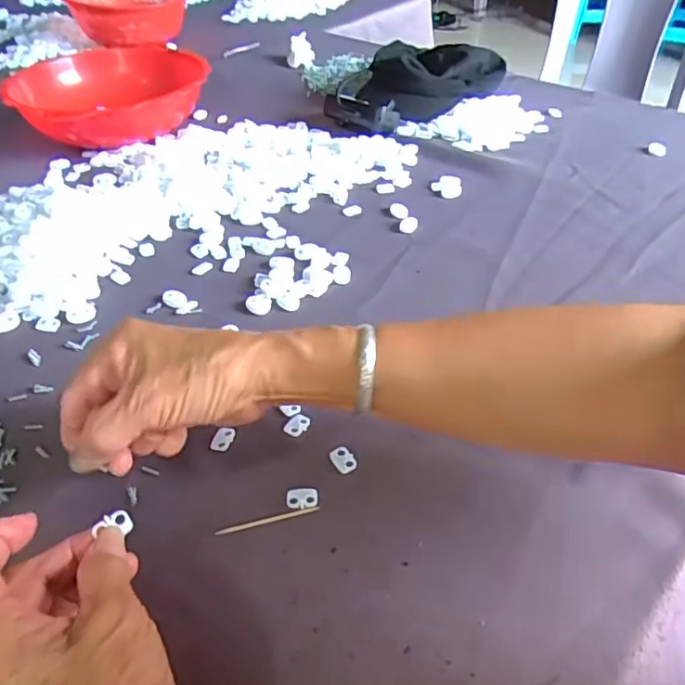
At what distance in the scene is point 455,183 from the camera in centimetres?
63.7

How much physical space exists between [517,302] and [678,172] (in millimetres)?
321

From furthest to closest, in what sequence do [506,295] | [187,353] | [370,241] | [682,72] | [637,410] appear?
[682,72]
[370,241]
[506,295]
[187,353]
[637,410]

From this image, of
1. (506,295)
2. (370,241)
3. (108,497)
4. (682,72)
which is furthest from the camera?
(682,72)

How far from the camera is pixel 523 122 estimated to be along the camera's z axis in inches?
30.29

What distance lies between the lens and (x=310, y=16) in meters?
1.244

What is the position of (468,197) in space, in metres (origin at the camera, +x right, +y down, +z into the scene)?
(0.135, -0.156, 0.622)

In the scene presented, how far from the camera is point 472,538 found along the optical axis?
328 millimetres

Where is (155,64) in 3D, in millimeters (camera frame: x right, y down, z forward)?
(-250, -372, 777)

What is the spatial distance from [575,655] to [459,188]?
1.548 ft

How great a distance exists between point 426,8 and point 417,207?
935 mm

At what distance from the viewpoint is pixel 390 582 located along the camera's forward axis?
1.031 feet

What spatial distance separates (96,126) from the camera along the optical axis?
0.673 m

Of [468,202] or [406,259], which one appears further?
[468,202]

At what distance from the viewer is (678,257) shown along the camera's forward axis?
53.9 centimetres

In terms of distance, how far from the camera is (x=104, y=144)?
0.702 meters

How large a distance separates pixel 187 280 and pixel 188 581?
0.281 metres

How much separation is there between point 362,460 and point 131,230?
0.350m

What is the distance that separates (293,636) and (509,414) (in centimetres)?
15.8

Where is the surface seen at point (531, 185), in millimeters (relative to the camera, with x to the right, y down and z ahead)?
(212, -176, 650)

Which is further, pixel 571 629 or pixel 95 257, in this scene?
pixel 95 257

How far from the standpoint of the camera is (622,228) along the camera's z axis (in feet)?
1.897
